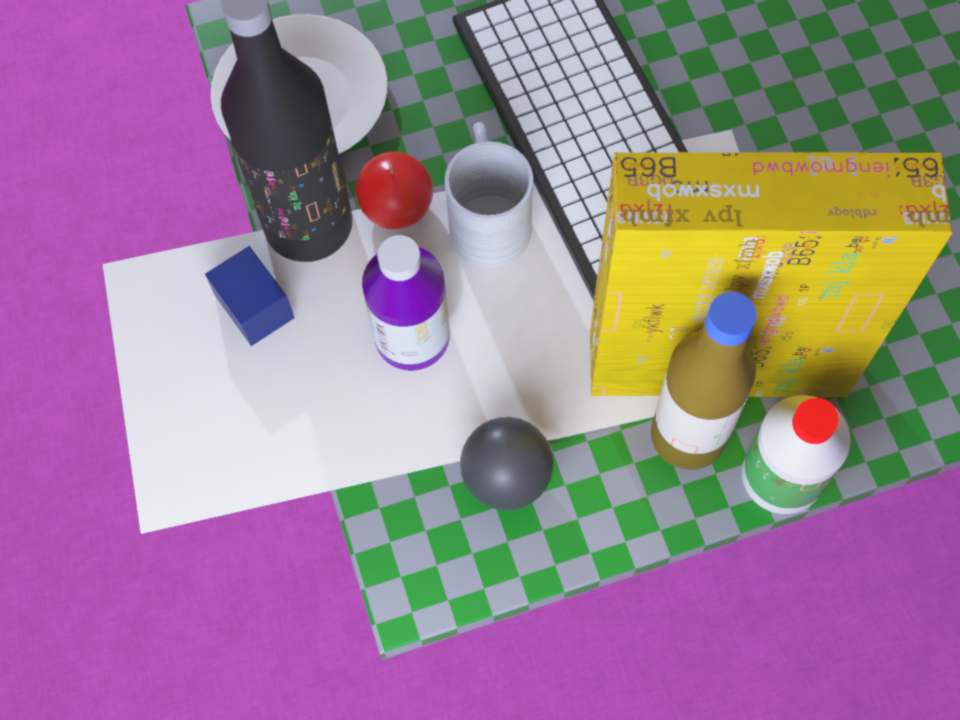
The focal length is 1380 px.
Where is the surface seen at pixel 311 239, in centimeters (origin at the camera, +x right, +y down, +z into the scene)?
(-13.7, -9.8, 111.6)

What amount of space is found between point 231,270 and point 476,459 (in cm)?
25.7

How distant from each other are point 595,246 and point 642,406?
13.9 centimetres

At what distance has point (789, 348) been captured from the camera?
1.005 meters

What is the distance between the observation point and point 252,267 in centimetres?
110.1

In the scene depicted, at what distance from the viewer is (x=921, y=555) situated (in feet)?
6.508

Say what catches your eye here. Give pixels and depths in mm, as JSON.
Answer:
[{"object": "bottle", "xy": [706, 386], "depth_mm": 933}, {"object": "keyboard", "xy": [567, 105], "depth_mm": 1184}]

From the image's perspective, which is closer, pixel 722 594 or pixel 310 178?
pixel 310 178

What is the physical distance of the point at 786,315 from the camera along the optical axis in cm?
95.1

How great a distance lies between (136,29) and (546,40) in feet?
4.413

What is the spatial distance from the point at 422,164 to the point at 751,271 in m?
0.350

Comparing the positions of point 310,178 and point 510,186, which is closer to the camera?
point 310,178

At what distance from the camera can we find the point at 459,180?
3.676ft

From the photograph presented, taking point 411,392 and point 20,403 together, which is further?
point 20,403

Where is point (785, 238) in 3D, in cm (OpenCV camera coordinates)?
(18.7, -7.5, 84.5)

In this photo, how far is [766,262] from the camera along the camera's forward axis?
0.875m

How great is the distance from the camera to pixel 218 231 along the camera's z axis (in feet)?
7.241

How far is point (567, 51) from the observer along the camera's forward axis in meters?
1.205
